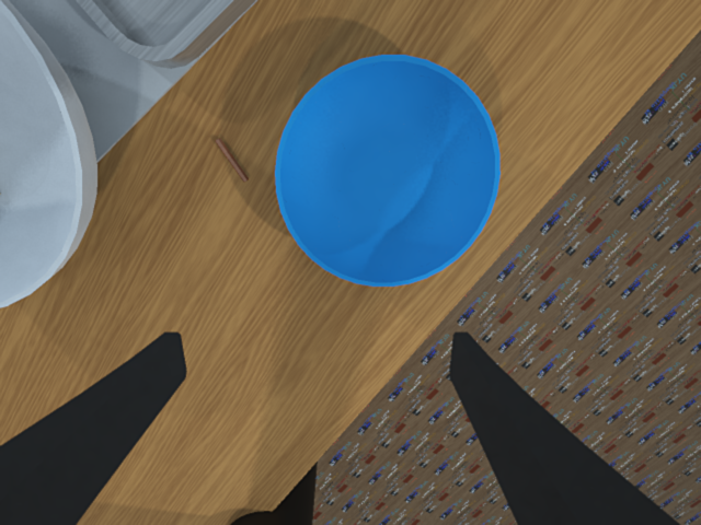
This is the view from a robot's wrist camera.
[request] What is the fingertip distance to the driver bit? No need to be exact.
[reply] 16 cm.
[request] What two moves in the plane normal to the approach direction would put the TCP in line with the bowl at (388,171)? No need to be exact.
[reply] 4 cm right and 5 cm up.
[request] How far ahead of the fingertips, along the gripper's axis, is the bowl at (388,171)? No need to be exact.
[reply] 13 cm.
